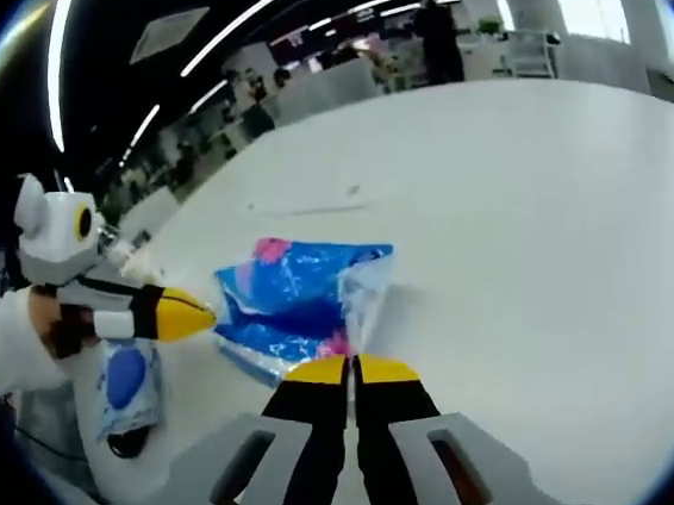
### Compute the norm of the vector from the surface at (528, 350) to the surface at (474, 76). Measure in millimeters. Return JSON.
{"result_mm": 2963}

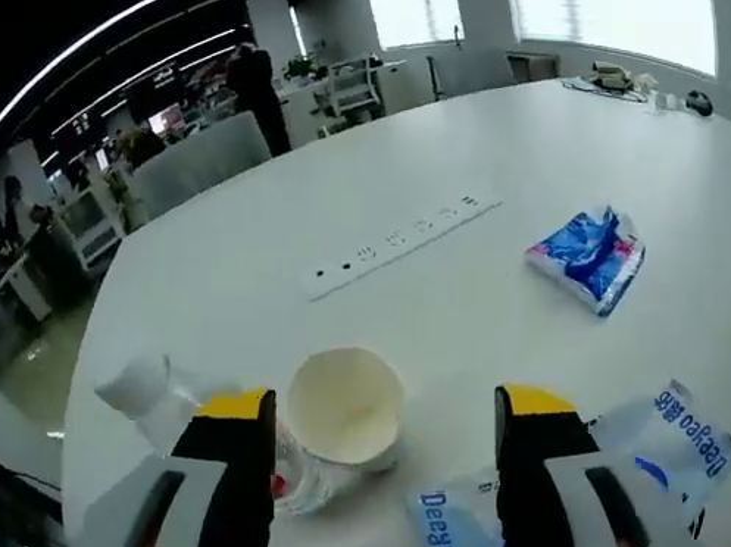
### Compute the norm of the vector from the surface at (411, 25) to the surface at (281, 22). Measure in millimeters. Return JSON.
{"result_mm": 2803}

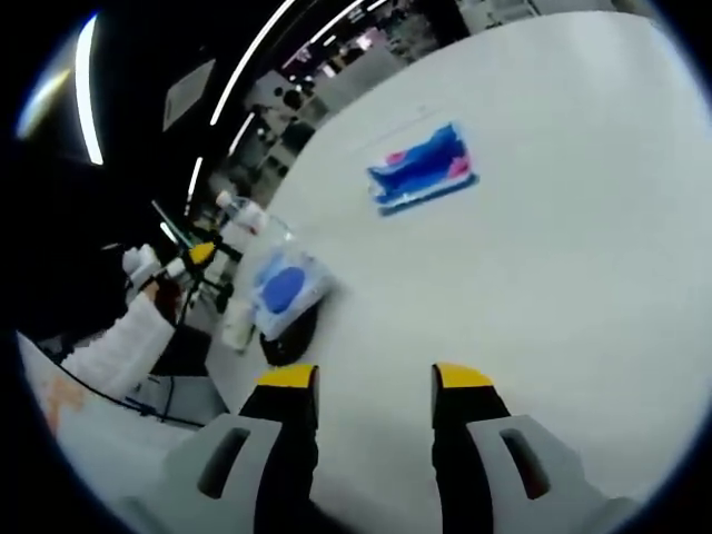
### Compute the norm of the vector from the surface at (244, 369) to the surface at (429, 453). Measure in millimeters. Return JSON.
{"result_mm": 363}

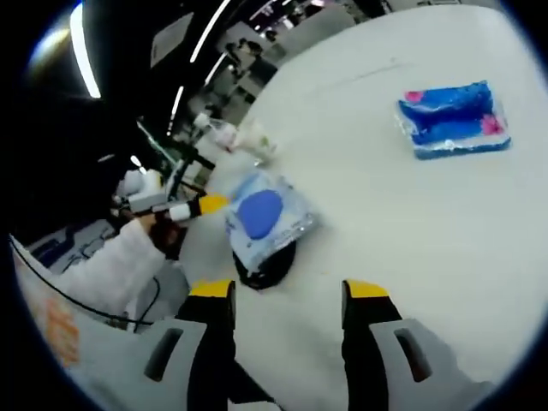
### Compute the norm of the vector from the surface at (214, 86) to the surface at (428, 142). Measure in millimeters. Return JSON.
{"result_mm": 4933}

